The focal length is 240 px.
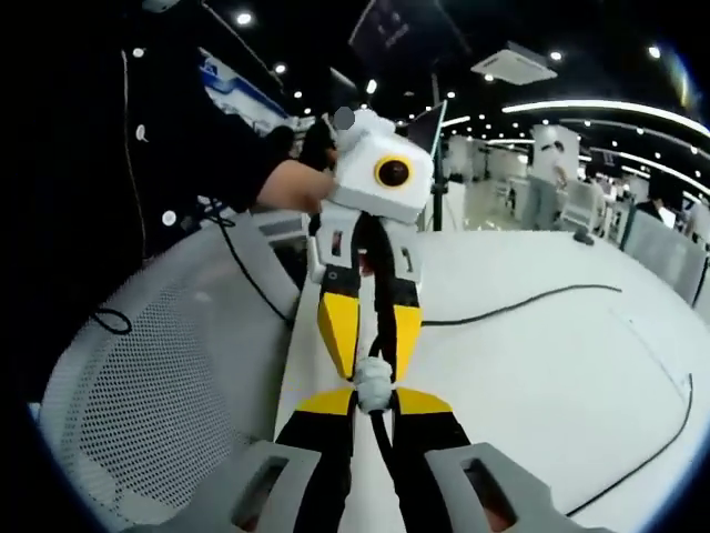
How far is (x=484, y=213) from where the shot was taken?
3.81 metres

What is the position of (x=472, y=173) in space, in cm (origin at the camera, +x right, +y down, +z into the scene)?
(273.1, -251.8, 503.8)

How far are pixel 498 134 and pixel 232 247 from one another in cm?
692.8

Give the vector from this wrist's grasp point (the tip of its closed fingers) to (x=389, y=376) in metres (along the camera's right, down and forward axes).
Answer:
(0.012, -0.002, 0.002)

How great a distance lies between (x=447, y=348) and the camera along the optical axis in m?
0.26

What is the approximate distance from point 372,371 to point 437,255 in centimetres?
42.8

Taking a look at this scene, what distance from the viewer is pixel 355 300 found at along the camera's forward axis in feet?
0.46

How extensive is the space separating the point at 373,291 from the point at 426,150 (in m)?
0.47

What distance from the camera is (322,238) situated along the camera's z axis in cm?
16.2

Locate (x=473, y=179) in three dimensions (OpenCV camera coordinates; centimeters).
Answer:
(276.5, -238.4, 508.3)

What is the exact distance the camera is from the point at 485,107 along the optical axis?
3.75m

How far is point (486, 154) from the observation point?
4.78 metres

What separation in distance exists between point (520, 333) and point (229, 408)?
0.35 meters

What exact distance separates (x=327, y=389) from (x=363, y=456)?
83mm

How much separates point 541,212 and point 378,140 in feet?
12.34

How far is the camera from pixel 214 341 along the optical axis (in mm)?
190

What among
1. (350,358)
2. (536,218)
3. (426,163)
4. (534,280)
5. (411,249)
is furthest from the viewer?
(536,218)

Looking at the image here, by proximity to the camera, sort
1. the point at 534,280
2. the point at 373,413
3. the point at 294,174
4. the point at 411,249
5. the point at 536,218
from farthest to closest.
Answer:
the point at 536,218 → the point at 534,280 → the point at 294,174 → the point at 411,249 → the point at 373,413

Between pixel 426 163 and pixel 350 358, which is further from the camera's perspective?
pixel 426 163

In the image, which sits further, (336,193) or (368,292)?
(368,292)

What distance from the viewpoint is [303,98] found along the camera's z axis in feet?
12.02

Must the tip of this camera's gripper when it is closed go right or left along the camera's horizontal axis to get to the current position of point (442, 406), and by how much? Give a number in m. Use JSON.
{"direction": "right", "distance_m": 0.028}

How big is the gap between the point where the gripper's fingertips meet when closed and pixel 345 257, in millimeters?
82

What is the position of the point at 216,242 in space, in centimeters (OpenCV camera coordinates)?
(-18.4, -4.0, 25.5)

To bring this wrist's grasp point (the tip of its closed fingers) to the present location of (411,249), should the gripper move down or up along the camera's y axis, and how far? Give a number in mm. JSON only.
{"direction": "up", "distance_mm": 82}

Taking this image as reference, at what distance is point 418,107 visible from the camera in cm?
418.8

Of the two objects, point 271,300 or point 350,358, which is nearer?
point 350,358
